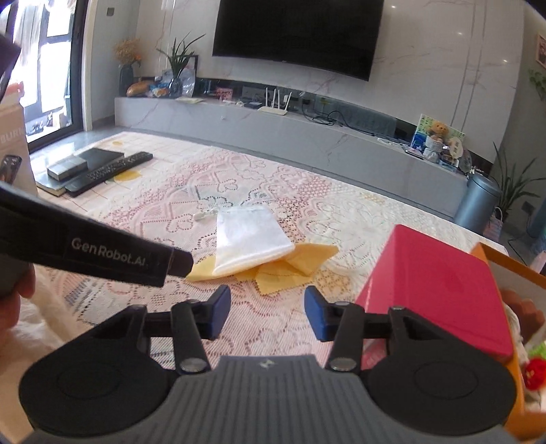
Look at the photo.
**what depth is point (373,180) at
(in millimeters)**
1615 mm

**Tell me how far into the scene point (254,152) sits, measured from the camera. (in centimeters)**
180.3 cm

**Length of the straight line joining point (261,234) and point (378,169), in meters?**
1.515 m

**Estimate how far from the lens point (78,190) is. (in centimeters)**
36.3 cm

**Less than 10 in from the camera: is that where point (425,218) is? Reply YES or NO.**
NO

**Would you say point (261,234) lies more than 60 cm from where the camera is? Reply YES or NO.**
NO

